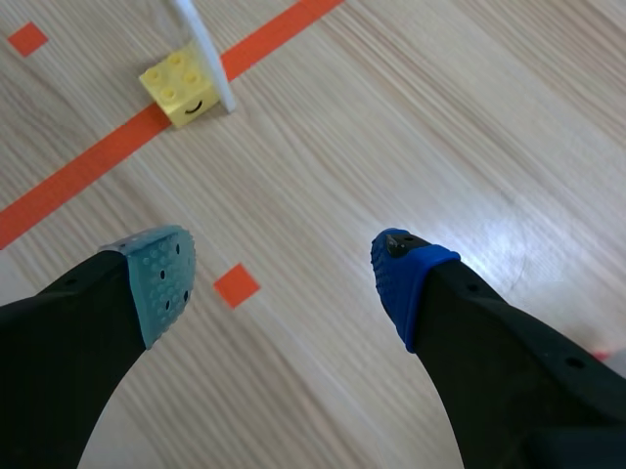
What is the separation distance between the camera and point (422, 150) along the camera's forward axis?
24.3cm

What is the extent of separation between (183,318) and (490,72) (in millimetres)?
253

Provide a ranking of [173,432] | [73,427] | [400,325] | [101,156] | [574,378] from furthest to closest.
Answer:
[101,156] > [173,432] > [400,325] > [73,427] > [574,378]

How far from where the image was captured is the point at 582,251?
23.1 cm

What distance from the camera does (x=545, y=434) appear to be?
5.2 centimetres

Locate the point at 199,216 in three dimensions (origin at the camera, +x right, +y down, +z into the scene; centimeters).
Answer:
(-7.1, -1.0, 22.7)

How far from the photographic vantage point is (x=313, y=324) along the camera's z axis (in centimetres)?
21.5

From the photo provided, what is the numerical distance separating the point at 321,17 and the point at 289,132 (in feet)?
0.300

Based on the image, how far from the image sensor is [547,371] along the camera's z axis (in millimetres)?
66

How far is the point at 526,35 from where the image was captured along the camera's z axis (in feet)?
0.874

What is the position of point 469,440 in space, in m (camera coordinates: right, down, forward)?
(0.036, 0.050, 0.091)

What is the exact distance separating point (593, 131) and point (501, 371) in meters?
0.244

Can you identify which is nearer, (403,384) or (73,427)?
(73,427)

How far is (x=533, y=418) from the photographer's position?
70 millimetres

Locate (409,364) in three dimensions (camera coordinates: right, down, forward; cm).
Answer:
(5.0, 7.3, 21.2)

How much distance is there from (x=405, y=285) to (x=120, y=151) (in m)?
0.202

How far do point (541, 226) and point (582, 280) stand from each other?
4.0 cm

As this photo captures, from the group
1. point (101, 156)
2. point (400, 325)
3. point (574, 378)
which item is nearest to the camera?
point (574, 378)

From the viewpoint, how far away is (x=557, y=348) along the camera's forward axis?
71 millimetres

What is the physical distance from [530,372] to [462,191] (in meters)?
0.182

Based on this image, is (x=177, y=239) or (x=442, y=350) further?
(x=177, y=239)

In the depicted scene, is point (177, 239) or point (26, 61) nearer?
point (177, 239)

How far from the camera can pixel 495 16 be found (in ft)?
0.883
